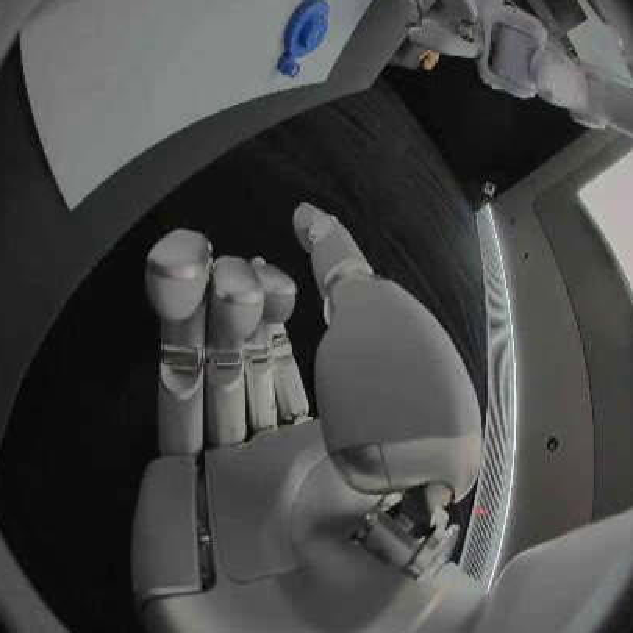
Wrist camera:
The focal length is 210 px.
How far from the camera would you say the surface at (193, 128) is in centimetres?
15.0
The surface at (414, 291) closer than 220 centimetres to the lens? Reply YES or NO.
YES
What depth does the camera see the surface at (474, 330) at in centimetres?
156.1
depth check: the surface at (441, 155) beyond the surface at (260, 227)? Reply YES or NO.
YES
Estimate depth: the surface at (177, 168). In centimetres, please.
16.9
